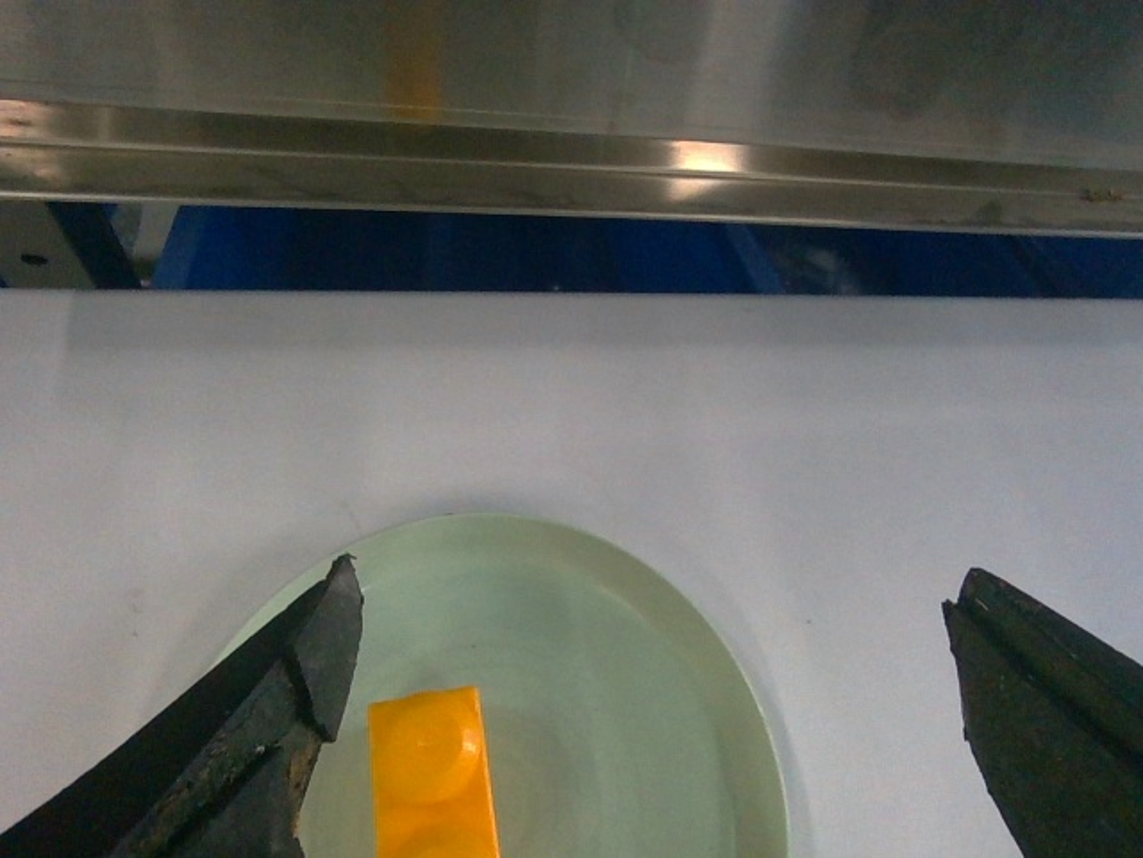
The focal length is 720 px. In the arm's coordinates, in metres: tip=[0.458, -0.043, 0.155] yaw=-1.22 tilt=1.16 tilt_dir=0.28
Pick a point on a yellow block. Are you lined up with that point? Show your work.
Yellow block: pixel (431, 778)
Where the gripper would land, going straight down: (543, 802)
Offset right in the picture ~ -0.032 m
Offset up in the picture ~ -0.004 m
Picture right, in the arm's axes = (cos(yaw), sin(yaw)) = (cos(-1.22), sin(-1.22)) = (0.344, -0.939)
Picture up, in the arm's axes = (-sin(yaw), cos(yaw)) = (0.939, 0.344)
Move = offset right * picture right + offset up * picture up = -0.032 * (0.344, -0.939) + (-0.004) * (0.939, 0.344) = (-0.015, 0.029) m
Goal = tip + move = (0.458, -0.043) + (-0.015, 0.029) = (0.443, -0.014) m
Distance to move = sqrt((-0.015)**2 + 0.029**2) = 0.033 m
Lined up (within 0.02 m)? 0.033 >= 0.02, so no
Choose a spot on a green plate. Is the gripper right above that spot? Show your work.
Green plate: pixel (590, 680)
Where the gripper would land, going straight down: (543, 802)
Offset right in the picture ~ 0.015 m
Offset up in the picture ~ 0.037 m
Picture right, in the arm's axes = (cos(yaw), sin(yaw)) = (cos(-1.22), sin(-1.22)) = (0.344, -0.939)
Picture up, in the arm's axes = (-sin(yaw), cos(yaw)) = (0.939, 0.344)
Move = offset right * picture right + offset up * picture up = 0.015 * (0.344, -0.939) + 0.037 * (0.939, 0.344) = (0.040, -0.001) m
Goal = tip + move = (0.458, -0.043) + (0.040, -0.001) = (0.498, -0.044) m
Distance to move = sqrt(0.040**2 + (-0.001)**2) = 0.040 m
Lined up (within 0.02 m)? 0.040 >= 0.02, so no
